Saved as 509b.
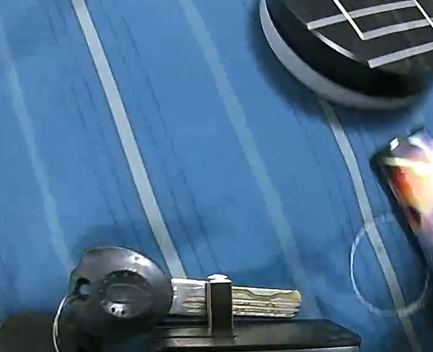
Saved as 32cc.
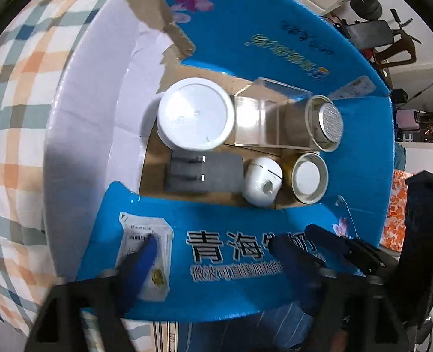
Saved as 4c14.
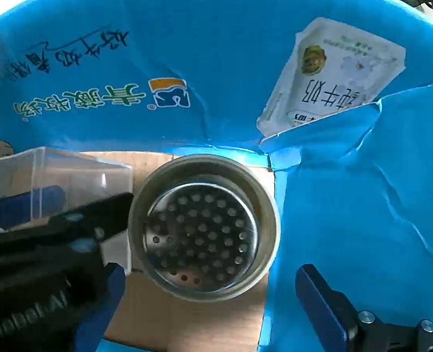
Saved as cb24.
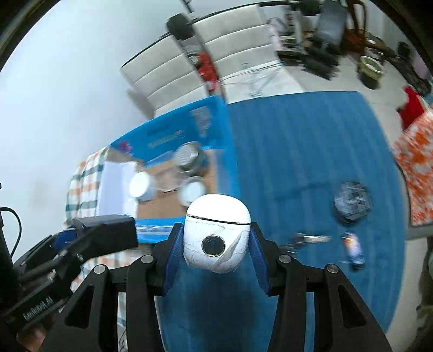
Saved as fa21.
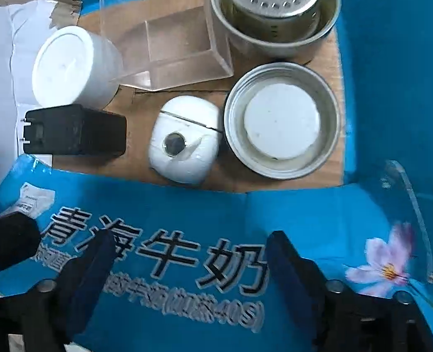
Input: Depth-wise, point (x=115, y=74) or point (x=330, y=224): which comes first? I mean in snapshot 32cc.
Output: Point (x=115, y=74), by the look of it.
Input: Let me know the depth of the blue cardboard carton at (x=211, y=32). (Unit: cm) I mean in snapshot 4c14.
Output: About 7cm from the camera.
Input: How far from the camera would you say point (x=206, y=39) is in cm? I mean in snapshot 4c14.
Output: 7cm.
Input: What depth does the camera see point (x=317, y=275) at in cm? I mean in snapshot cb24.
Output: I'd say 6cm.
